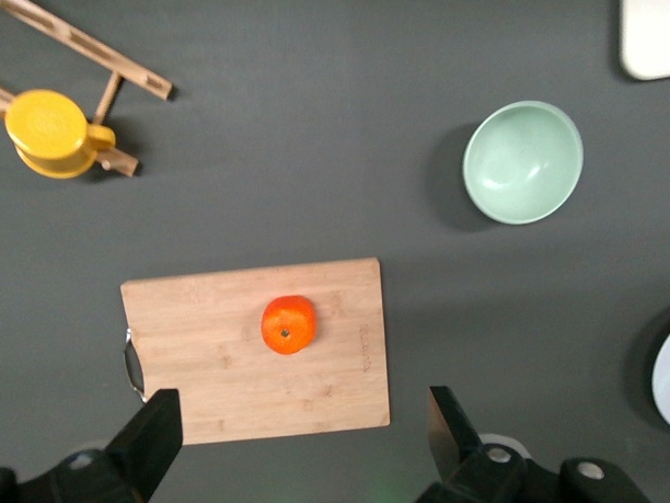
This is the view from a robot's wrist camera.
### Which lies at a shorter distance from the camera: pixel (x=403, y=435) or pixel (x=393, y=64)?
pixel (x=393, y=64)

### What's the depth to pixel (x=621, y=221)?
approx. 554 millimeters

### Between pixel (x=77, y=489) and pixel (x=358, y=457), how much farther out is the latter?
approx. 524 millimeters

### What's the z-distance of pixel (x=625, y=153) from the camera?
approx. 536 millimeters

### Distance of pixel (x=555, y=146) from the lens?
approx. 495 millimeters

